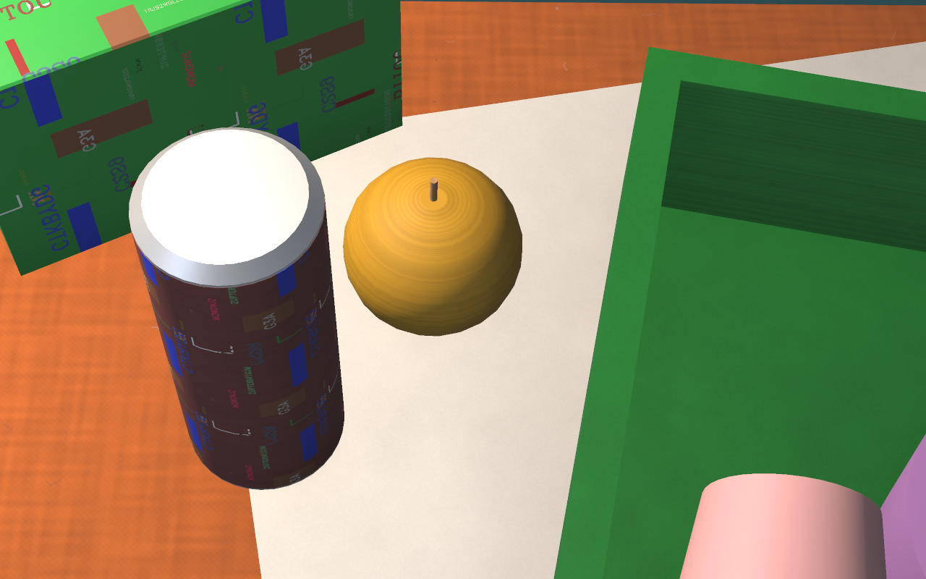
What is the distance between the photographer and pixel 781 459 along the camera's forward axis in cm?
51.6

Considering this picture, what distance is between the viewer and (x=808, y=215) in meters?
0.559

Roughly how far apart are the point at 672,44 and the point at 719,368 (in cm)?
15.5

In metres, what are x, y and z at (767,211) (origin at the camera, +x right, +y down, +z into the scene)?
(0.113, -0.029, 0.562)

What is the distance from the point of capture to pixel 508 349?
0.541 metres

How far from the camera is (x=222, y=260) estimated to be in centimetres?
39.8

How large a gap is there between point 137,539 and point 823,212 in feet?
0.885

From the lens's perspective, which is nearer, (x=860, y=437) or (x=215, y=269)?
(x=215, y=269)

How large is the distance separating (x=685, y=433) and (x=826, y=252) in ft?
0.314

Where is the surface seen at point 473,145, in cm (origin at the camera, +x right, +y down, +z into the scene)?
(0.4, -5.6, 58.9)

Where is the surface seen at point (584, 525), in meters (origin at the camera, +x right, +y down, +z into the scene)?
(0.034, 0.066, 0.424)

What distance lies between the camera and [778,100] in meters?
0.511

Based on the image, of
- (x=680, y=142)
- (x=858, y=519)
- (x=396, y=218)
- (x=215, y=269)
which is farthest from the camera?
(x=680, y=142)

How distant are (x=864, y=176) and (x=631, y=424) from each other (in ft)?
0.396

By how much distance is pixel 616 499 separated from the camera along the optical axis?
19.95 inches

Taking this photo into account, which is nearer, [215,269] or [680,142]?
[215,269]

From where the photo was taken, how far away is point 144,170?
16.41 inches

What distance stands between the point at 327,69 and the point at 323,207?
0.143 metres

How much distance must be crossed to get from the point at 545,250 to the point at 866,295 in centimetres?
11.8

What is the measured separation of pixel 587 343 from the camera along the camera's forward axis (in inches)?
21.36

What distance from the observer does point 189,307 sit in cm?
41.1

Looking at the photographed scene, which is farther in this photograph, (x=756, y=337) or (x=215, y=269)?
(x=756, y=337)

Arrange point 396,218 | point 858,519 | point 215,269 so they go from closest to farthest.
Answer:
point 215,269 → point 858,519 → point 396,218
